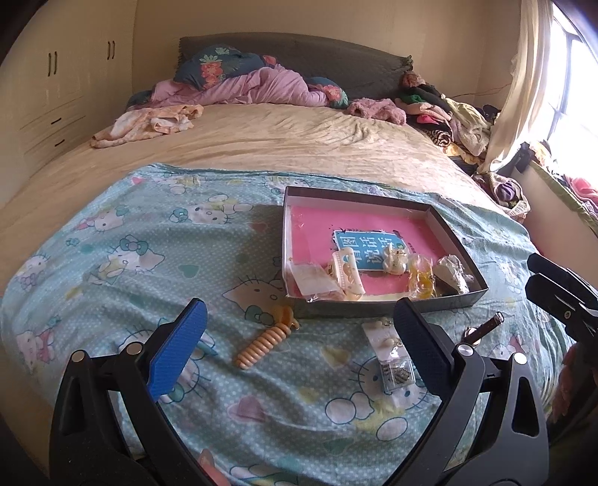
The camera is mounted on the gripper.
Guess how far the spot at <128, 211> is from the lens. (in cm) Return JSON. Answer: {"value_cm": 33.3}
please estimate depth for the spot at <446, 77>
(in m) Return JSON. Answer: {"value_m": 1.560}
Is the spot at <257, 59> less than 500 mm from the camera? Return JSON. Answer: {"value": false}
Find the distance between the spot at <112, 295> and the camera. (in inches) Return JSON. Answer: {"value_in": 8.1}
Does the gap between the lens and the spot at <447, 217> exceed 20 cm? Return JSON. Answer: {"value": true}
